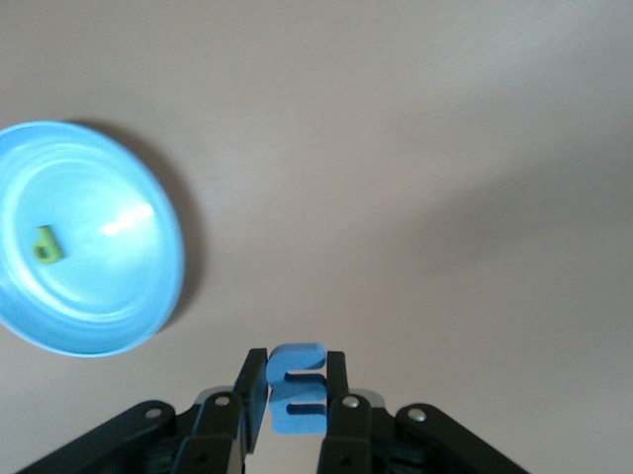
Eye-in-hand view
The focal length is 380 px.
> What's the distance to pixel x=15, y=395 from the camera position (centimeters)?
Roughly 38.8 centimeters from the viewpoint.
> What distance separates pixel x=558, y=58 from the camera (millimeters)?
The depth is 265 millimeters.
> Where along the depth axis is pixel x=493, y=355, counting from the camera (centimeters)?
Estimated at 32.3 centimeters.
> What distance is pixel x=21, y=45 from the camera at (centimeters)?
30.2 centimeters.
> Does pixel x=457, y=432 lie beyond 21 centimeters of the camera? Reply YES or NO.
NO
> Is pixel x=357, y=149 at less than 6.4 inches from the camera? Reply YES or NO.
NO
